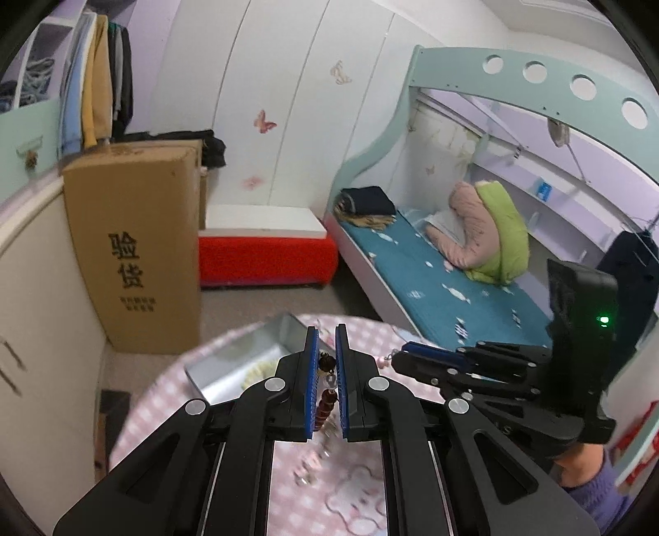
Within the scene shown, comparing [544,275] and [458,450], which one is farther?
[544,275]

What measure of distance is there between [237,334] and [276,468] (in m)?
0.187

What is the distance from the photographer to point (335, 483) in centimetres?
20.3

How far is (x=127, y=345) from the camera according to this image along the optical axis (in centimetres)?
84.6

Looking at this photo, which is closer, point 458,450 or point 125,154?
point 458,450

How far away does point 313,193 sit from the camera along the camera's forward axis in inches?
60.66

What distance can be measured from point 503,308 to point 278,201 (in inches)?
57.76

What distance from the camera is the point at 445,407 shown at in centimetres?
6.5

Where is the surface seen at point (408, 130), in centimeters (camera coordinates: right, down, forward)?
(55.4, -96.3, 143.9)

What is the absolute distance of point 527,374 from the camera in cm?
13.0

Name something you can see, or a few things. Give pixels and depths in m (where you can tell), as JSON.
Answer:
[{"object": "dark red bead bracelet", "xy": [325, 396]}, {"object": "teal mattress", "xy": [433, 285], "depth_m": 1.150}, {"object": "pale bead bracelet", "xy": [257, 369]}]

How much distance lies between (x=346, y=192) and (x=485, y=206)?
2.827 feet

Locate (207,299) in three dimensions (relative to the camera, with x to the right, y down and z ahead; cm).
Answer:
(-63.6, 13.6, 127.0)

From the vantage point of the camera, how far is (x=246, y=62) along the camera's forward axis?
906 millimetres

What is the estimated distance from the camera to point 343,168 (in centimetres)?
147.3

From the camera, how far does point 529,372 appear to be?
0.426 ft

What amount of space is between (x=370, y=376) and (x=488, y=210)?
1581 mm

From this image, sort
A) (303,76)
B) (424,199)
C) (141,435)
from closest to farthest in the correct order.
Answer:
(141,435)
(303,76)
(424,199)
